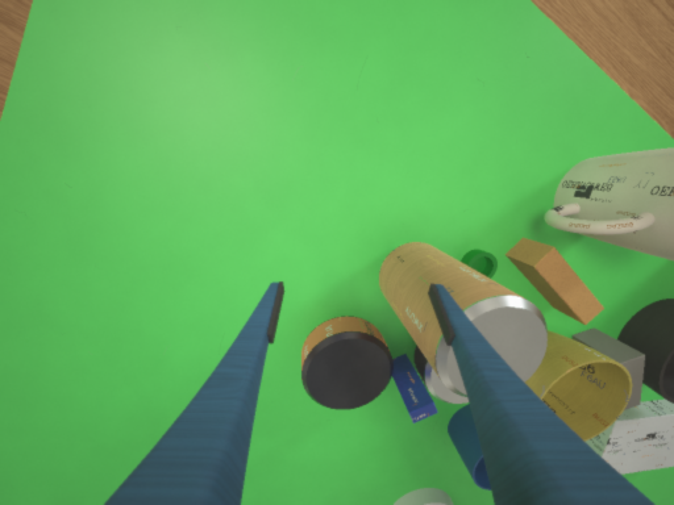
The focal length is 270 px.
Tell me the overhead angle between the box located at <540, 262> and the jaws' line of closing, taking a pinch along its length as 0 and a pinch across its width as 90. 41 degrees.
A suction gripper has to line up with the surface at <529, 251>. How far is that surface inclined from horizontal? 90 degrees.
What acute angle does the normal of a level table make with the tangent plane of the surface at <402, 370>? 0 degrees.
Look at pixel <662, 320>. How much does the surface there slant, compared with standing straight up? 5 degrees.
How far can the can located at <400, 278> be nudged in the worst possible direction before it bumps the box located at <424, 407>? 0.06 m.
